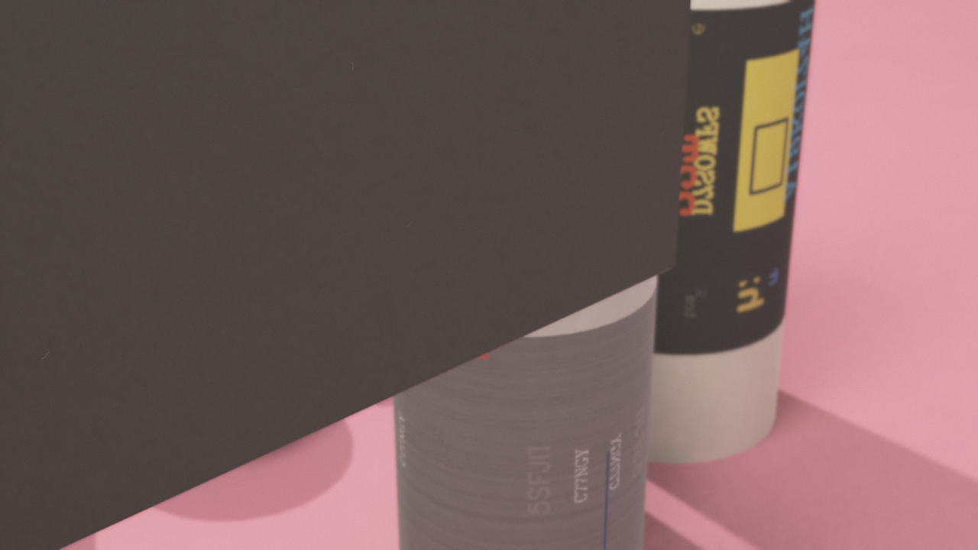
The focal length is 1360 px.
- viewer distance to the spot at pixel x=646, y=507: 42.1 cm
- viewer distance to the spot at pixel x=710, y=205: 40.5 cm
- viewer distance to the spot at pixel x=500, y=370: 28.2 cm
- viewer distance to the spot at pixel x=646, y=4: 22.2 cm
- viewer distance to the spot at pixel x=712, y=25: 38.2 cm
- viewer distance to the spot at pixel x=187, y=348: 17.8 cm
